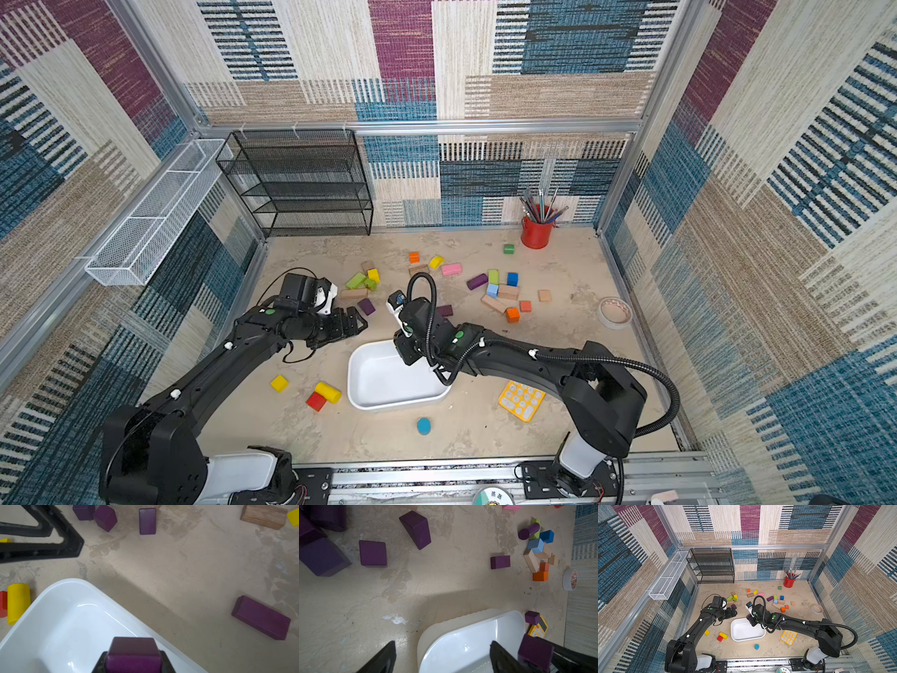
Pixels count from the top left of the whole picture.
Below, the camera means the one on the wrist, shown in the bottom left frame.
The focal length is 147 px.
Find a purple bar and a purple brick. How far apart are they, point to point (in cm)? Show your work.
Purple bar: at (260, 617), depth ≈ 19.2 cm
Purple brick: at (133, 653), depth ≈ 7.9 cm
Offset in the image plane ≈ 16.9 cm
Depth offset = 19.2 - 7.9 = 11.3 cm
Total distance = √(offset in the image plane² + depth offset²) = √(16.9² + 11.3²) = 20.3 cm
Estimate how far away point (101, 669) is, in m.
0.08
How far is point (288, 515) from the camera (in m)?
0.25
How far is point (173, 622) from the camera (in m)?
0.22
